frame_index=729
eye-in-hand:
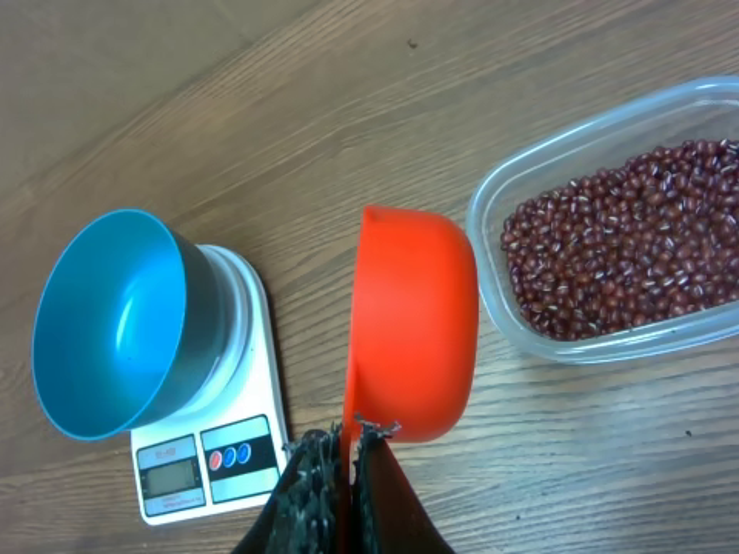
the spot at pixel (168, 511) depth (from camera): 395mm
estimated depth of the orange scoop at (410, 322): 100mm
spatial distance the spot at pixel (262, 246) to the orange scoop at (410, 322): 352mm
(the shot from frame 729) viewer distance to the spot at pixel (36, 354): 379mm
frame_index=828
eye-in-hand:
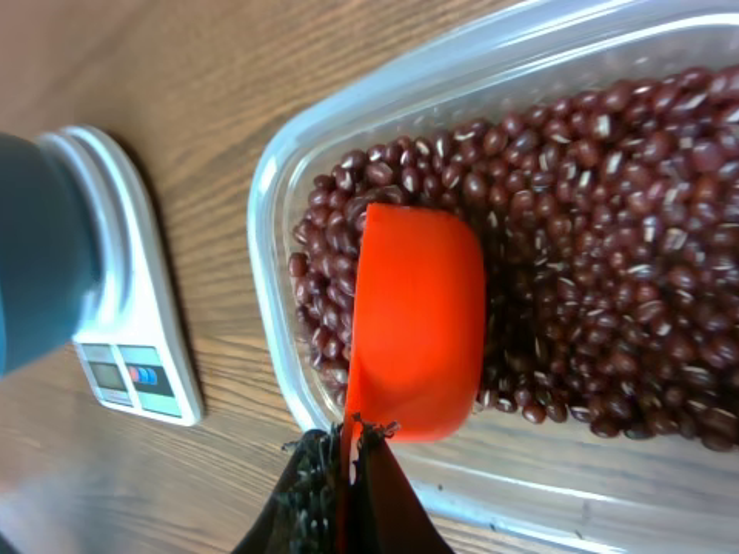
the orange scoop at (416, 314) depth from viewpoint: 112mm
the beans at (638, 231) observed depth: 123mm
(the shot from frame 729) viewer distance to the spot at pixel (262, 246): 436mm
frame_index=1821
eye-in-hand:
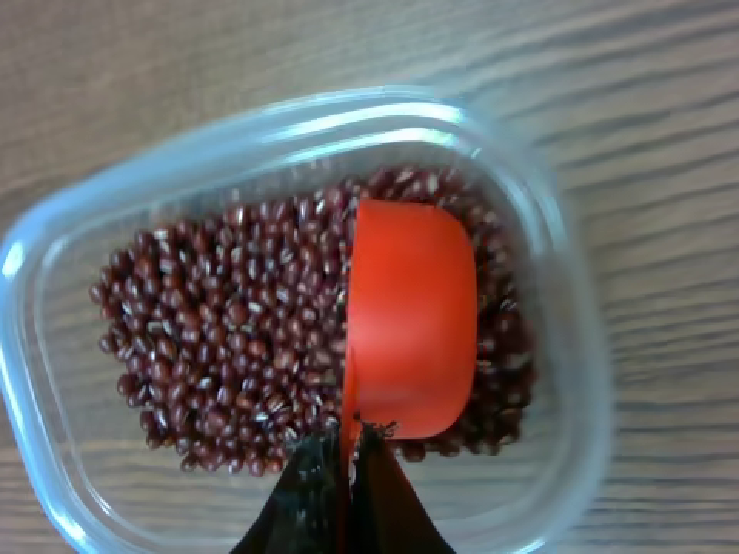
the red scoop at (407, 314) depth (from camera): 115mm
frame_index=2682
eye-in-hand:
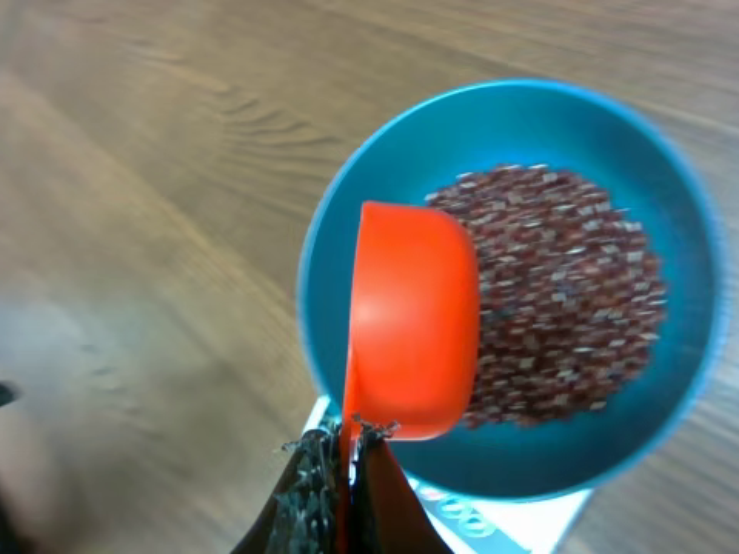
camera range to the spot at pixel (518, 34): 313mm
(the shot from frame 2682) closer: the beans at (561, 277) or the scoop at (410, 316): the scoop
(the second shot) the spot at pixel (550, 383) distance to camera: 142mm
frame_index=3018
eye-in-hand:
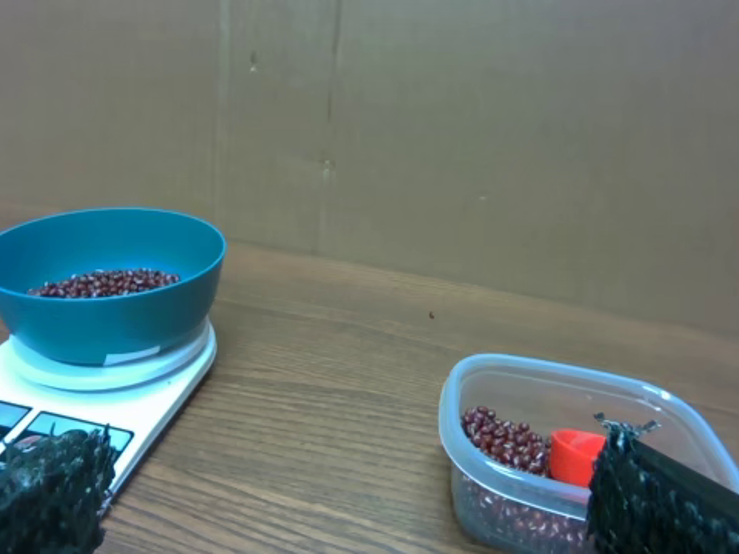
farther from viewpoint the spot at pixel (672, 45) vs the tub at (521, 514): the spot at pixel (672, 45)
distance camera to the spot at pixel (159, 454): 322mm
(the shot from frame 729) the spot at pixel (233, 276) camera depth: 394mm
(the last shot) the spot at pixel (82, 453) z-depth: 84mm
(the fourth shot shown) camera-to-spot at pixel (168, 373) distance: 414mm
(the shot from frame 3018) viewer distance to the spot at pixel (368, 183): 601mm
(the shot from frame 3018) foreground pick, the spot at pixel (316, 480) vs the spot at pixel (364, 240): the spot at pixel (316, 480)
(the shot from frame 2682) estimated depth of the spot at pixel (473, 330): 121mm
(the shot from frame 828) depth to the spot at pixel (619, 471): 178mm
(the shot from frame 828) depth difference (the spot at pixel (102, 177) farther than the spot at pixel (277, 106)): 67mm
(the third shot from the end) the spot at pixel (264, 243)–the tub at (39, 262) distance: 128mm
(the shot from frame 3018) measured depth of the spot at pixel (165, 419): 330mm
